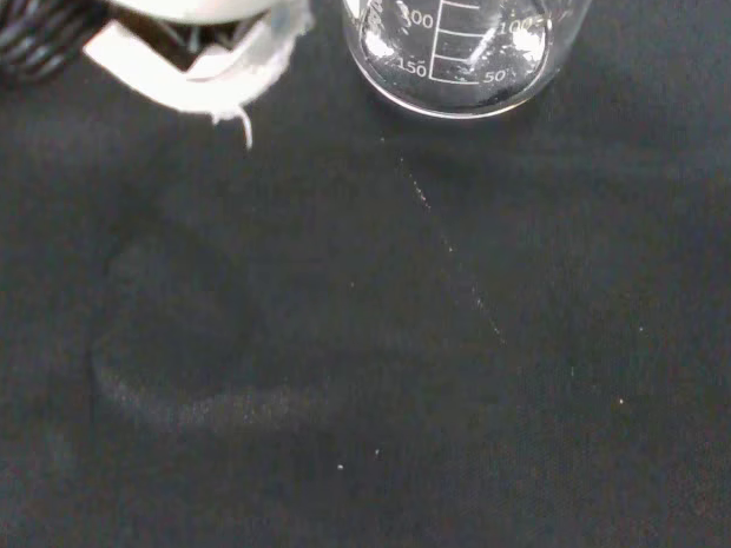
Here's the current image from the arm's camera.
The surface at (472, 291) lies at a distance from the surface at (229, 72) of about 3.6 inches.
As far as I can tell, the surface at (579, 249) is 7.1 inches from the camera.
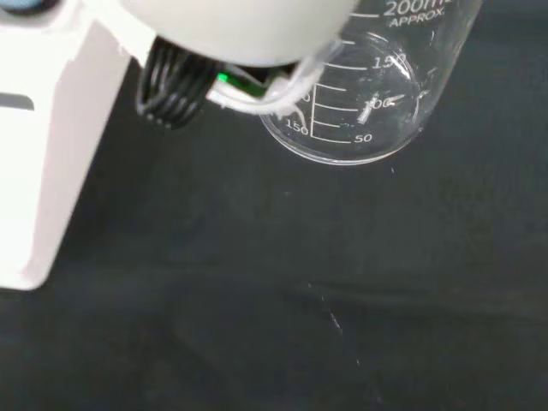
The surface at (346, 367) lies at a distance from the surface at (259, 159) of about 4.2 inches.
As far as I can tell, the surface at (330, 368) is 8.0 inches from the camera.
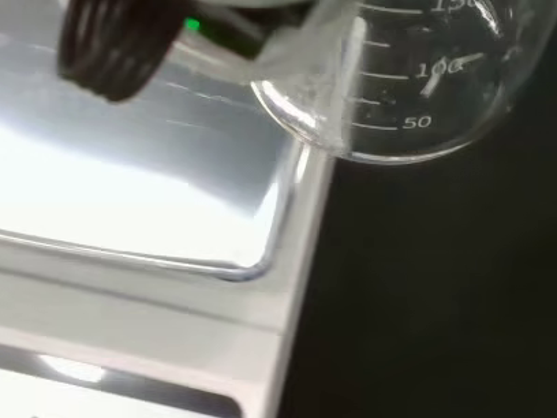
The surface at (194, 400) lies at a distance from the surface at (21, 402) of about 1.9 inches.
As far as I can tell, the surface at (194, 400) is 9.0 inches from the camera.
